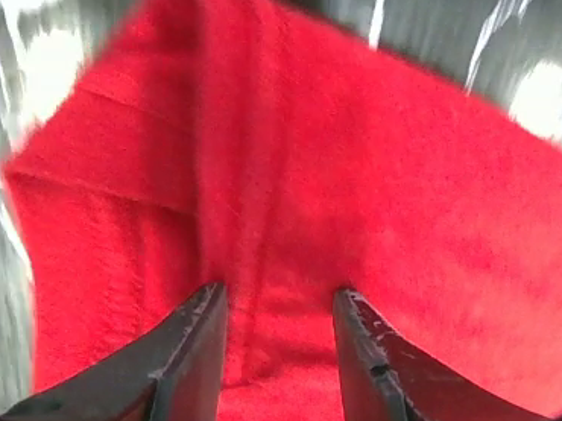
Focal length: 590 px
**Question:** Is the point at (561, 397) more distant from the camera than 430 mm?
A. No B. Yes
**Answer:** A.

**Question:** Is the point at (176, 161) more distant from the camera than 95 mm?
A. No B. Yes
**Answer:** B.

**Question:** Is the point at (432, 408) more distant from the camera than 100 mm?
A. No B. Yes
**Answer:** A.

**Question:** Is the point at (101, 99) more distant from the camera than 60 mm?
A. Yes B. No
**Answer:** A.

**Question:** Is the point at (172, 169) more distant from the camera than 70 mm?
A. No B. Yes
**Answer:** B.

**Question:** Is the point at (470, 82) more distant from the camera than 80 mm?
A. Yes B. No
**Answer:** A.

